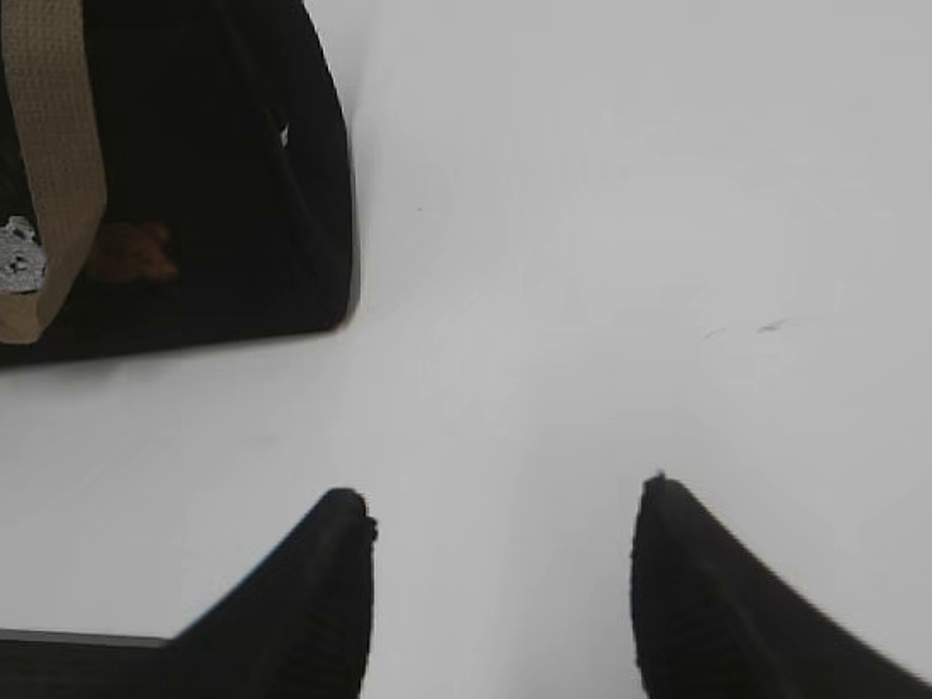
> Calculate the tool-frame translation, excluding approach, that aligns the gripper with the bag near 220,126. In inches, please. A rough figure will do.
4 in to the left; 1 in up
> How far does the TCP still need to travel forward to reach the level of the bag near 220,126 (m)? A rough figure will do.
0.23 m
